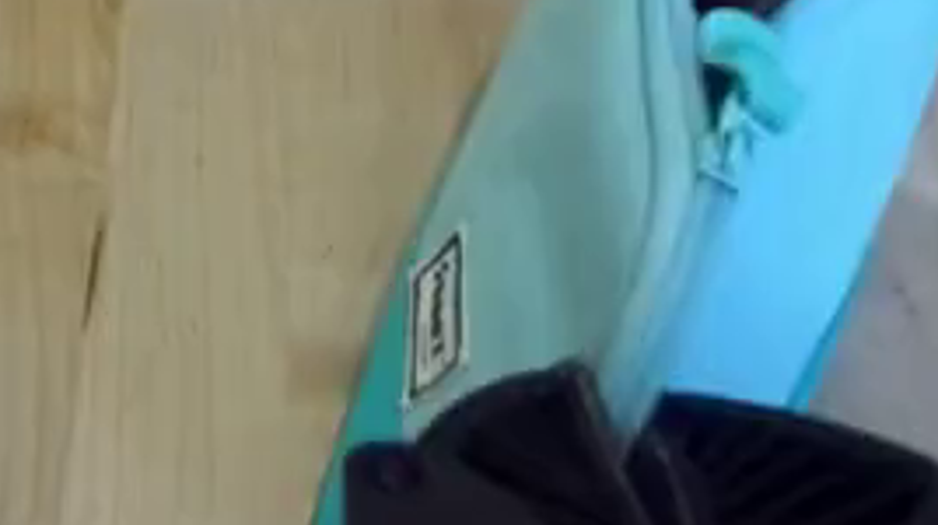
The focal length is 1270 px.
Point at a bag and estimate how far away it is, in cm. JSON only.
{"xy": [638, 243], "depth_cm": 21.1}
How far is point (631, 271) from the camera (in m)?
0.210
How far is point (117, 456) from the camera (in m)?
0.264
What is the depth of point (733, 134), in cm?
21.6
